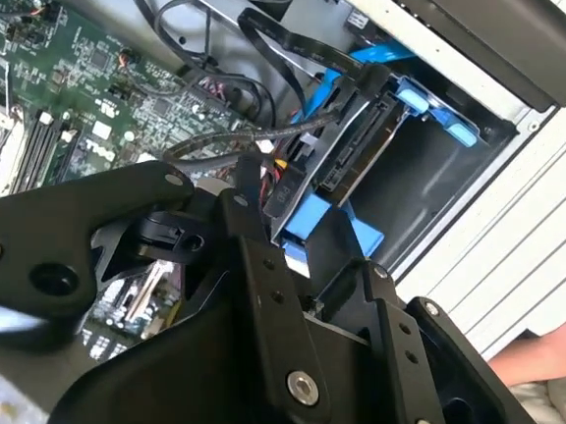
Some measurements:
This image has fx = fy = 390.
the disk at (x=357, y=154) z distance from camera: 21 centimetres
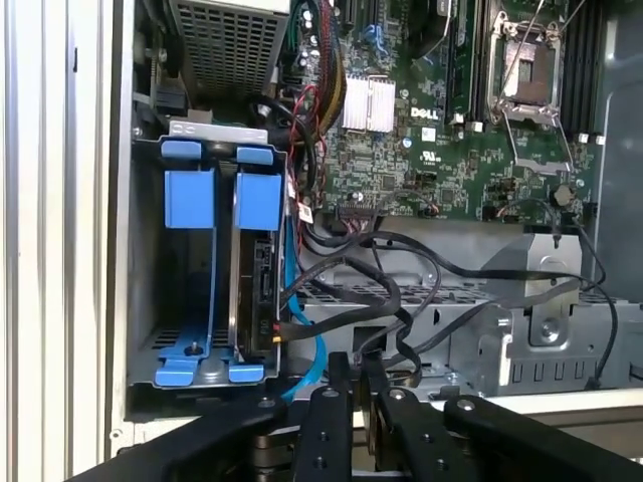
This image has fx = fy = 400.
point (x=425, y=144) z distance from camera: 35 centimetres
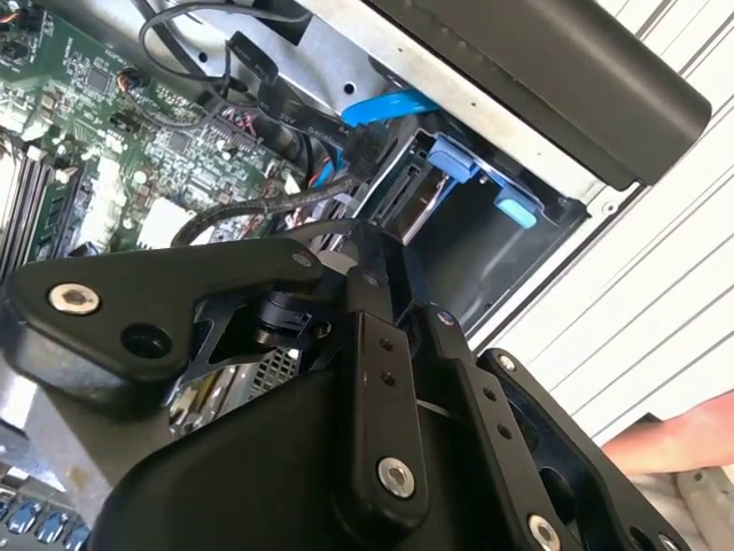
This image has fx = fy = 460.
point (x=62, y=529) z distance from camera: 34 centimetres
